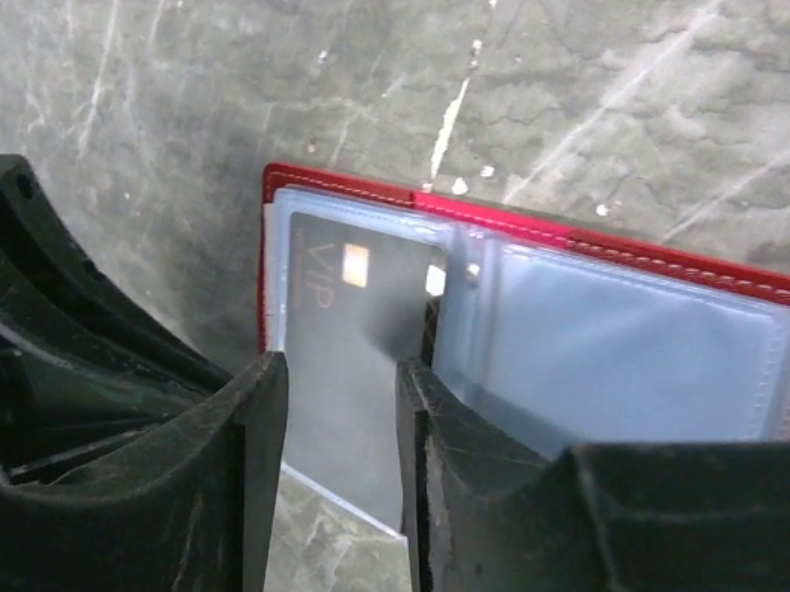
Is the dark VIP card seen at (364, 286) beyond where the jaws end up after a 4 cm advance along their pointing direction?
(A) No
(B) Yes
A
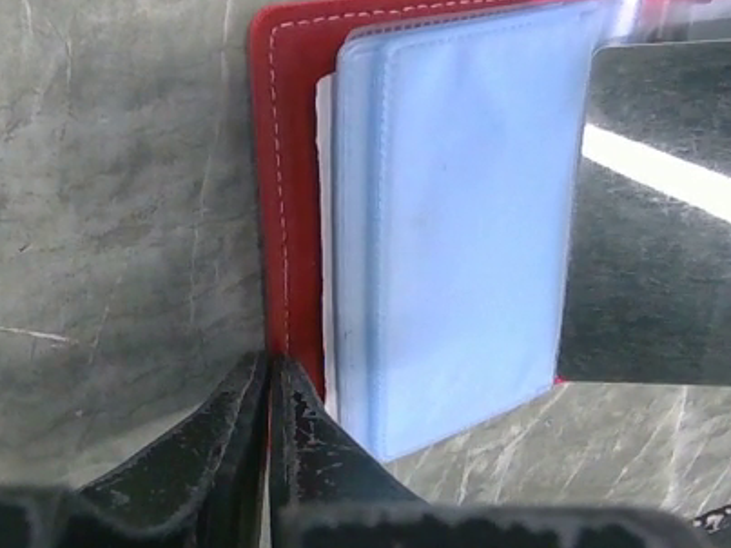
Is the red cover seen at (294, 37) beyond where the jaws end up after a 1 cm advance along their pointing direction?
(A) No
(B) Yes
B
